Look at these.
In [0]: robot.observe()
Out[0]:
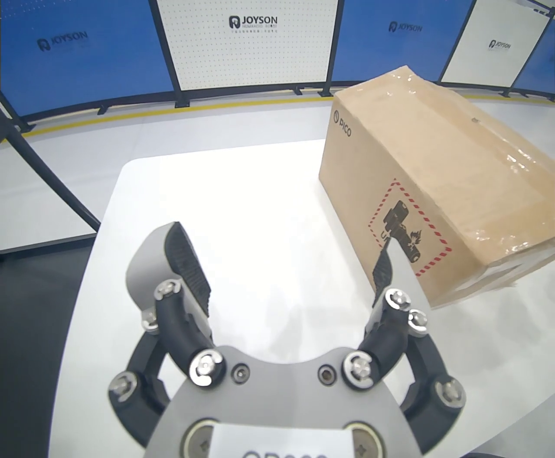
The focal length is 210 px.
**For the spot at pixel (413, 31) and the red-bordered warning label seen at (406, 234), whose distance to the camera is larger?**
the spot at pixel (413, 31)

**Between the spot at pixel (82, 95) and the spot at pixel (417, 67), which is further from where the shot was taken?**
the spot at pixel (417, 67)

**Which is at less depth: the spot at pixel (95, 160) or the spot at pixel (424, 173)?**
the spot at pixel (424, 173)

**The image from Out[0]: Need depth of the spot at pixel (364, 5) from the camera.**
1.74 m

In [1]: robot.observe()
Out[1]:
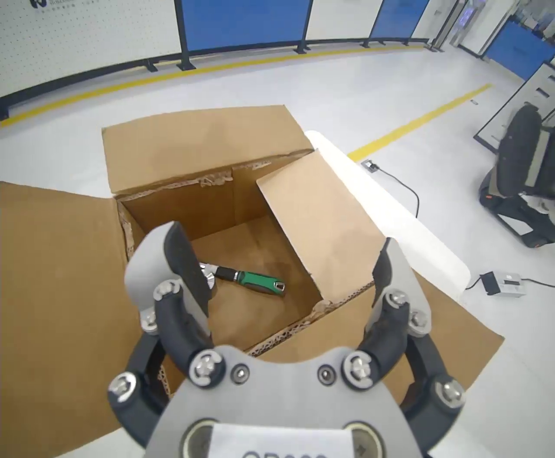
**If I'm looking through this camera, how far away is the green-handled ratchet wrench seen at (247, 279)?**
0.36 m

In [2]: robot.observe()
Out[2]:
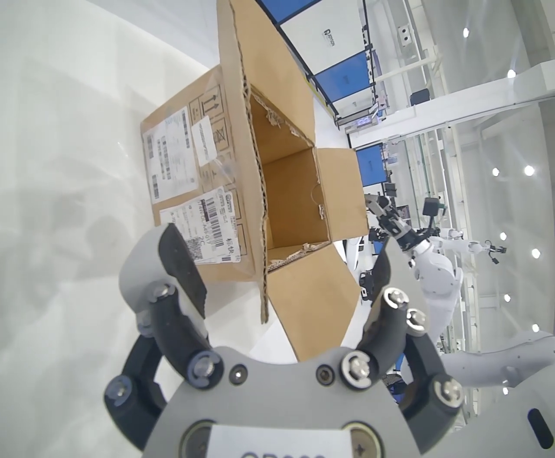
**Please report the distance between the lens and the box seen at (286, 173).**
0.47 m

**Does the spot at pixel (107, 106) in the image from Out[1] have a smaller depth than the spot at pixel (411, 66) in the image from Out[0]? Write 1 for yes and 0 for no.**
1

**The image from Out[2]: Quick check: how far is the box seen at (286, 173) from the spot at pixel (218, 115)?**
0.27 m

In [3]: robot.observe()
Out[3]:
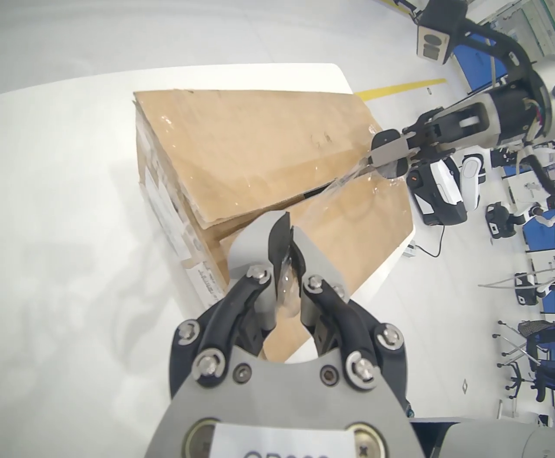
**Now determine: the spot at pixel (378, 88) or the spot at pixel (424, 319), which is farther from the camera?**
the spot at pixel (378, 88)

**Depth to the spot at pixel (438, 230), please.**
2.19 m

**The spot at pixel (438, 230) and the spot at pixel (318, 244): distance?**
2.58 m

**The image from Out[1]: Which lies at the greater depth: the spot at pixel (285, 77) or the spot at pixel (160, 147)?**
the spot at pixel (285, 77)

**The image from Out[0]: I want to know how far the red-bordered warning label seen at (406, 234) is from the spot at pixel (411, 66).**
3.09 m

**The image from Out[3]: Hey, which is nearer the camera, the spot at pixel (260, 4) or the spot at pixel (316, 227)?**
the spot at pixel (316, 227)

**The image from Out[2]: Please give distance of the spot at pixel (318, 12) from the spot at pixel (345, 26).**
0.54 m

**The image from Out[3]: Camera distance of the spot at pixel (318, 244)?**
0.20 m

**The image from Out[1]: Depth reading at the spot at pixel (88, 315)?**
0.17 m

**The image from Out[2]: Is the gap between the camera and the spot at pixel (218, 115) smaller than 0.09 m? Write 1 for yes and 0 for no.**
0

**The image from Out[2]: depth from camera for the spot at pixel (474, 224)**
6.71 m

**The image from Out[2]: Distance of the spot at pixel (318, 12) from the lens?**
2.39 m

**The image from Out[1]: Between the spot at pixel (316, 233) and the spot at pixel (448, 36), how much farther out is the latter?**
3.95 m

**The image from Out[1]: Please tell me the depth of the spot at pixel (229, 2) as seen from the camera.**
1.76 m

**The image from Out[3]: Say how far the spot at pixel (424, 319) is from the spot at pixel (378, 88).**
2.26 m

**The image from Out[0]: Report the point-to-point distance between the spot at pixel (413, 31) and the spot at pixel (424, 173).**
2.94 m

